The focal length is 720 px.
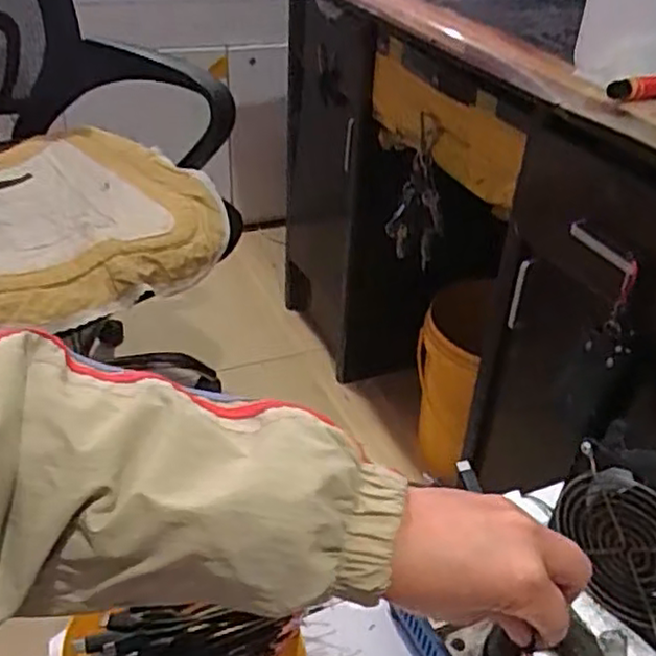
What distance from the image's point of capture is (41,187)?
112.9 centimetres

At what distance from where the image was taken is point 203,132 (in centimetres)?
123.7

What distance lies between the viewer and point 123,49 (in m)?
1.201

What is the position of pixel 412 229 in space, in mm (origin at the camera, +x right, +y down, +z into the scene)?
(127, -145, 1090)

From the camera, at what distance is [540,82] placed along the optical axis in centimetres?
69.9

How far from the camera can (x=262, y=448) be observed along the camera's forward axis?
0.343 m

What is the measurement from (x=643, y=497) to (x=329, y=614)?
0.222 metres

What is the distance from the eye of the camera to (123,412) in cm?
34.3

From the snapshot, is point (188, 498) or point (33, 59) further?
point (33, 59)

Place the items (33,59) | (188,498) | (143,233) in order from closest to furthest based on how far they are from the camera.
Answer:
(188,498)
(143,233)
(33,59)

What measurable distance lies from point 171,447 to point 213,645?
179 millimetres

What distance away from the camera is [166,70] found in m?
1.181

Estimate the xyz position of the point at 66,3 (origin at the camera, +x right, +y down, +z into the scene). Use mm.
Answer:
(-420, -516, 1187)

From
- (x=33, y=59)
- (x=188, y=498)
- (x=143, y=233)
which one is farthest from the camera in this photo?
(x=33, y=59)

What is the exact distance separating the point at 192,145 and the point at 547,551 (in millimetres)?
1072

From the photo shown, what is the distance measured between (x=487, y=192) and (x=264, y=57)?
1012mm

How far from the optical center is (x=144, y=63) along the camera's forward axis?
119.8 cm

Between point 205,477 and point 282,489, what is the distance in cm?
3.7

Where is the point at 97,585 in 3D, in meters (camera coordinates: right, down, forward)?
(-0.109, 0.123, 0.336)

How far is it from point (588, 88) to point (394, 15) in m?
0.440

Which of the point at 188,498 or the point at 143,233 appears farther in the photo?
the point at 143,233

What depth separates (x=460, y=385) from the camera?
115.4cm
